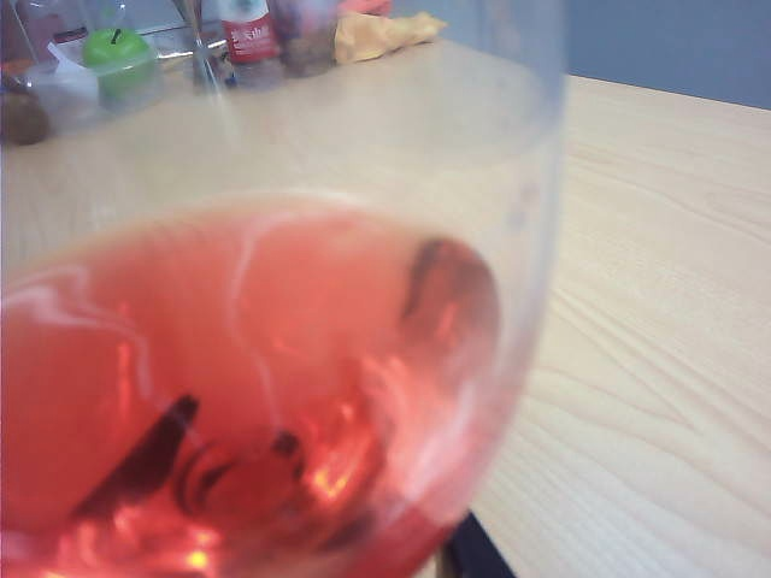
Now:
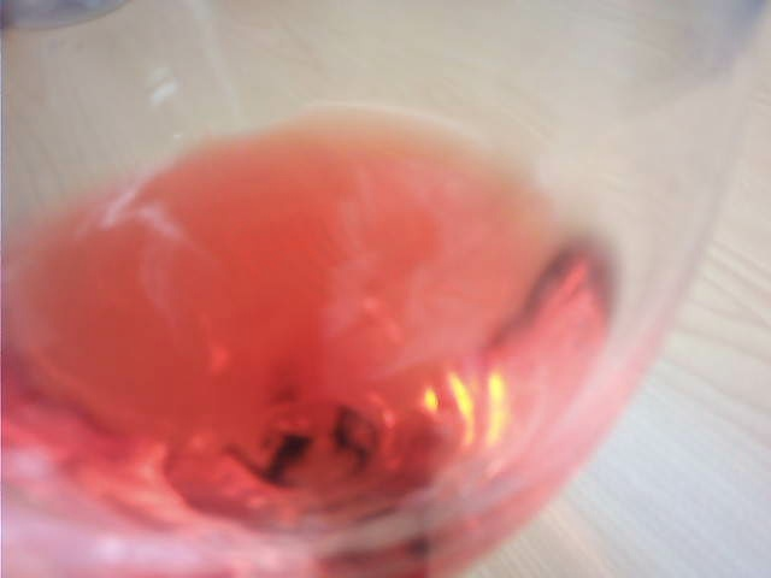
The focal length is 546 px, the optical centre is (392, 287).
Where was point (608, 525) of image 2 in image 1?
out of view
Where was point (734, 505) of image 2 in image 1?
out of view
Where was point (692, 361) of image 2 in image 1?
[610, 462]
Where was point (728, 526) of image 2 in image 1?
out of view
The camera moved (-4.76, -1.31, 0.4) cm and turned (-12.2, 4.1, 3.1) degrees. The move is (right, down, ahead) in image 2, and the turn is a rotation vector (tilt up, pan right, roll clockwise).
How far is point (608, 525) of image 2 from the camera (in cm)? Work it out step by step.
Match in image 1: out of view, so can't triangulate
Estimated depth ~ 17.4 cm
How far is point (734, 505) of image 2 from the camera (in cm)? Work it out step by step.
Match in image 1: out of view, so can't triangulate
Estimated depth ~ 17.3 cm
